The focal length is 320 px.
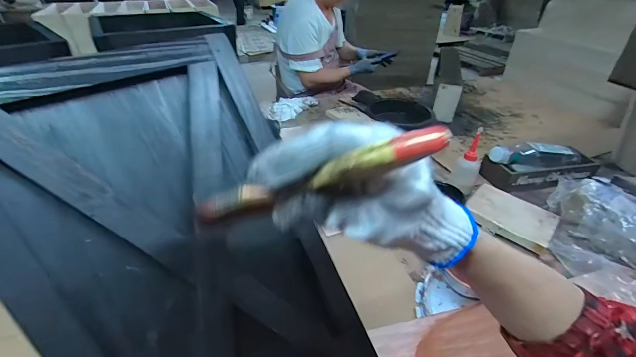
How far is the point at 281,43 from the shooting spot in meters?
1.357

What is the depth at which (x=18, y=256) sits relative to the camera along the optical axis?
202 millimetres

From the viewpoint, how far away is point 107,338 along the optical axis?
219mm

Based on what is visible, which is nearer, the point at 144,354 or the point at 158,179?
the point at 144,354

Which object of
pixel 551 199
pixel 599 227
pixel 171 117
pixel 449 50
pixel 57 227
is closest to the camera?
pixel 57 227

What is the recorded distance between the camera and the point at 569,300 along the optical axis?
0.239 metres

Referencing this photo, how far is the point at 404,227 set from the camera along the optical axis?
183 millimetres

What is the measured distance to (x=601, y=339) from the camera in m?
0.231

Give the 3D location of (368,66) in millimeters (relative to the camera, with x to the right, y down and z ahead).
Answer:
(218, -486, 1373)

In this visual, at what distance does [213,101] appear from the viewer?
29.5 centimetres

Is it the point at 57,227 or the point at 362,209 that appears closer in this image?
the point at 362,209

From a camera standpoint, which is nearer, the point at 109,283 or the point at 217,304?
the point at 109,283

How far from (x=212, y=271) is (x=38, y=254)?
113 millimetres

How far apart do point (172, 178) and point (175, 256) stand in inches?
2.52

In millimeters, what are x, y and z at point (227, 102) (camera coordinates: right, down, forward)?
(-88, -73, 307)

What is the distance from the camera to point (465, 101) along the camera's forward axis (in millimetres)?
1284

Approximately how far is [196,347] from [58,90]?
0.717 feet

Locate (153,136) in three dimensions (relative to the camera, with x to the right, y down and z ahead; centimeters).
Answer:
(-13.8, -3.5, 26.7)

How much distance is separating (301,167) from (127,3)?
9.357 ft

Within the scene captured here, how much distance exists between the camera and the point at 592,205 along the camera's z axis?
24.97 inches

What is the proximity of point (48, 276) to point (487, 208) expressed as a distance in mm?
747

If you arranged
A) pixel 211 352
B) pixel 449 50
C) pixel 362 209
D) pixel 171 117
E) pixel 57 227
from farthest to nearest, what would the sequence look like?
pixel 449 50 → pixel 171 117 → pixel 211 352 → pixel 57 227 → pixel 362 209

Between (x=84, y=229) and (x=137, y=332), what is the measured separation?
3.32 inches
